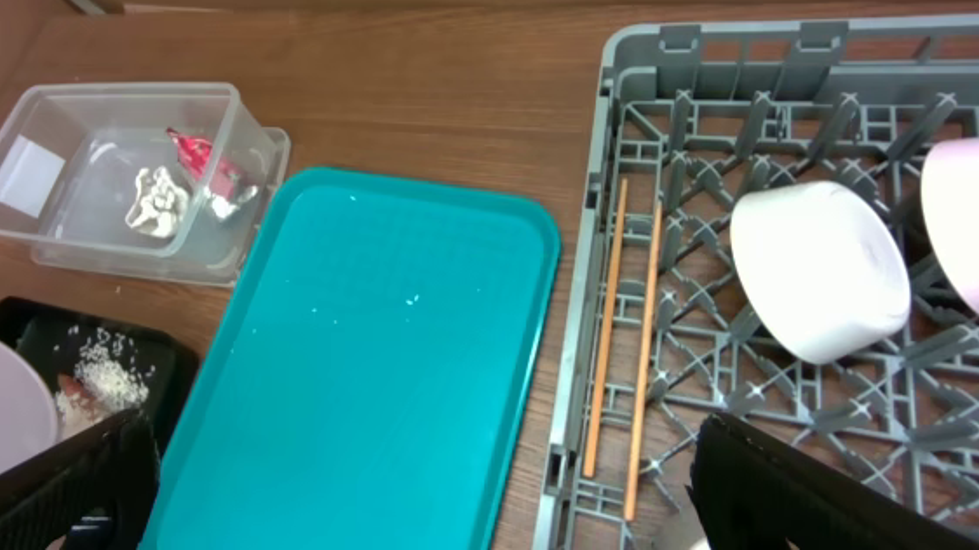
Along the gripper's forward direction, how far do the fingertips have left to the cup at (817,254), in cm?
It's 22.2 centimetres.
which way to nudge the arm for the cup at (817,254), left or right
It's right for the cup at (817,254).
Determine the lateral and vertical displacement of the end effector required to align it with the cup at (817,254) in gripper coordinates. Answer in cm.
It's 22.8 centimetres right and 7.5 centimetres down in the gripper's frame.
